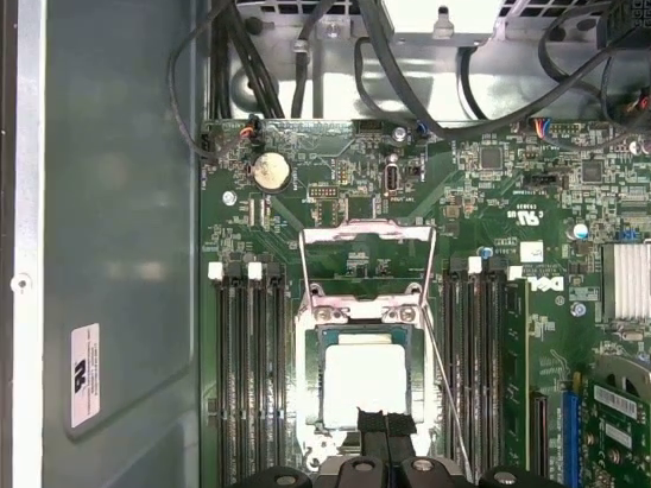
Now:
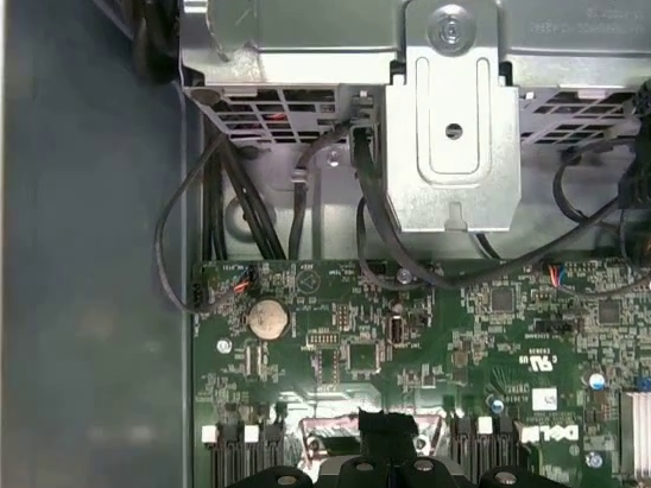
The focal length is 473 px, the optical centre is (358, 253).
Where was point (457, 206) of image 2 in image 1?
[445, 10]
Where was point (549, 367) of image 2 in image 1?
[536, 221]
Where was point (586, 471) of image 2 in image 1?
[571, 321]
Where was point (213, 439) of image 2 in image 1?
[219, 277]
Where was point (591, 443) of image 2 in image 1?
[575, 294]
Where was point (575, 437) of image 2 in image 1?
[561, 288]
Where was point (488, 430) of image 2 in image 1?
[478, 269]
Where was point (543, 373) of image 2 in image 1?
[530, 227]
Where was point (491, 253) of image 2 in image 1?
[480, 116]
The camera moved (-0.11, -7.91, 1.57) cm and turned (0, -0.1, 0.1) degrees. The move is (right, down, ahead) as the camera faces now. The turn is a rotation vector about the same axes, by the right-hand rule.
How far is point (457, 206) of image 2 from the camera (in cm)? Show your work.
Match in image 1: (445, 10)
Lens distortion: small
Corrected for the turn = (445, 10) rotated by (0, 0.1, -0.1) degrees = (445, 10)
Parallax in y = 10 - 206 = -196 px
Pixels from centre = 10 - 253 = -243 px
Depth = (focal length * move down - pixels from centre * move ahead) / parallax = (473 * (-7.91) - (-243) * 1.57) / (-196) = (-3741.43 - (-381.51)) / (-196) = -3359.92 / (-196) = 17.1 cm
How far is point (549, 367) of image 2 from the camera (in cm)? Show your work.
Match in image 1: (536, 221)
Lens distortion: small
Corrected for the turn = (536, 221) rotated by (0, 0.1, -0.1) degrees = (537, 221)
Parallax in y = 221 - 367 = -146 px
Pixels from centre = 221 - 253 = -32 px
Depth = (focal length * move down - pixels from centre * move ahead) / parallax = (473 * (-7.91) - (-32) * 1.57) / (-146) = (-3741.43 - (-50.24)) / (-146) = -3691.19 / (-146) = 25.3 cm
